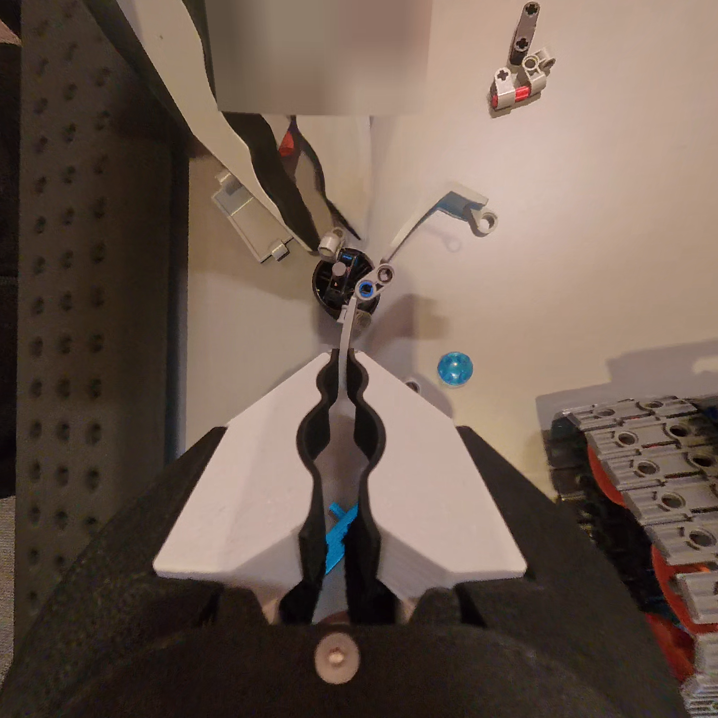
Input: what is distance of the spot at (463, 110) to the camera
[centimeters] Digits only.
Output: 20.4
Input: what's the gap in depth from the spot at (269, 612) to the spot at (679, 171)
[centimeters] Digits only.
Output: 12.0
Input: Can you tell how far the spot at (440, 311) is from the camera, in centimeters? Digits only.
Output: 19.4
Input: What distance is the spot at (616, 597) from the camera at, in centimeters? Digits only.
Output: 5.9
